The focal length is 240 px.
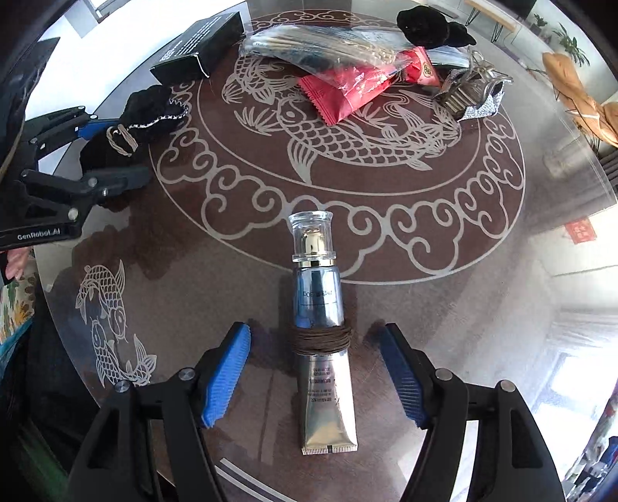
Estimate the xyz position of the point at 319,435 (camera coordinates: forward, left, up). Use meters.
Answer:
(0.090, -0.002, -0.079)

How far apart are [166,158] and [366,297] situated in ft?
0.49

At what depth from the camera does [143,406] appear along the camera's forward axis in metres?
0.06

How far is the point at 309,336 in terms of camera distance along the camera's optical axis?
9.5cm

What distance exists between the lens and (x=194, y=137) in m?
0.13

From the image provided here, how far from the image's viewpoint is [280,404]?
0.328 feet

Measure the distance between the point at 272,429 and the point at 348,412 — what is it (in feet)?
0.13

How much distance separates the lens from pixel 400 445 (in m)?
0.09

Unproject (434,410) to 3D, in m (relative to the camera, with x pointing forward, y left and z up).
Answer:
(0.058, -0.038, -0.047)

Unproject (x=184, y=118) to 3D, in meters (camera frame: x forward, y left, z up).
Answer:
(0.129, 0.093, 0.104)

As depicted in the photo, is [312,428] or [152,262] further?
[152,262]

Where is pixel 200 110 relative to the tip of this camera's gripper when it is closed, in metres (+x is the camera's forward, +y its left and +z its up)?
(0.001, 0.083, 0.146)

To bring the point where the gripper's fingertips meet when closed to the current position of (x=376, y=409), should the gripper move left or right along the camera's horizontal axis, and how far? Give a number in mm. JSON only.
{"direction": "right", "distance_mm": 29}

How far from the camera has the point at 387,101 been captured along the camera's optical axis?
0.417 feet

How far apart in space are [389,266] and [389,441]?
9.2 cm

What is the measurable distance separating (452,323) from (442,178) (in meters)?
0.08

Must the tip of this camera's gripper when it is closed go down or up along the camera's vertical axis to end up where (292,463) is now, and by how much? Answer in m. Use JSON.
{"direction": "down", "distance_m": 0.070}

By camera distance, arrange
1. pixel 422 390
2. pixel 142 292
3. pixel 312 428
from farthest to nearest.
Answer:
pixel 142 292 > pixel 312 428 > pixel 422 390

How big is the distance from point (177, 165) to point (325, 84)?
10.7 cm

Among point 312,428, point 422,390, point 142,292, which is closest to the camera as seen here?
point 422,390

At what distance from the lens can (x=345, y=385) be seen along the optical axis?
0.09 meters

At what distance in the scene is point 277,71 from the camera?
5.31 inches

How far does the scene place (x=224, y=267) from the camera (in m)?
0.11

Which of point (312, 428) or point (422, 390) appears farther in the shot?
point (312, 428)

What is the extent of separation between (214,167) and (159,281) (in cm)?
7.1

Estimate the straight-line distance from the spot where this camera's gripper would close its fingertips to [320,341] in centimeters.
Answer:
3.5
